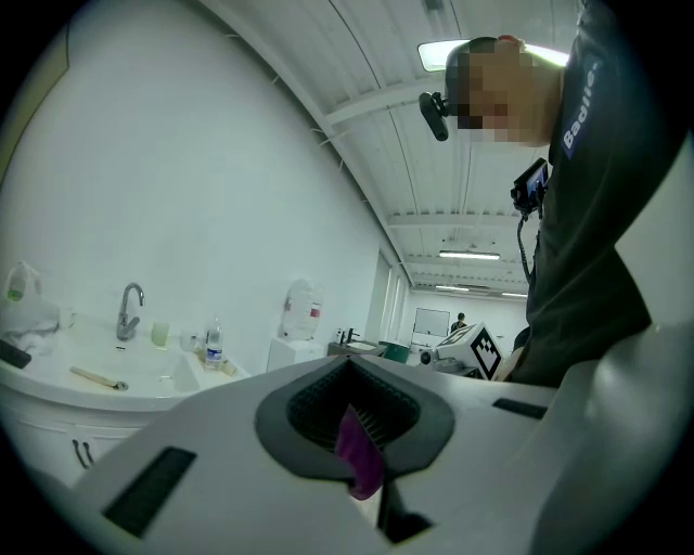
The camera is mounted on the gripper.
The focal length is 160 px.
Is the surface at (361, 226) further back in the scene than the surface at (385, 334)?
1: No 2: Yes
=> 1: No
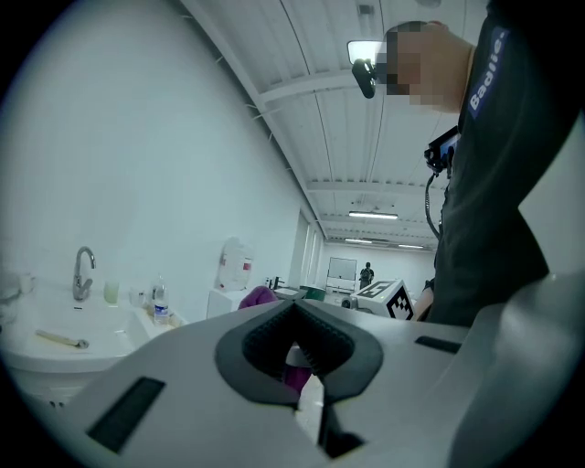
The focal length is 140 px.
Is the surface at (311, 161) further back in the scene than the surface at (298, 242)?
1: Yes 2: No
=> 2: No
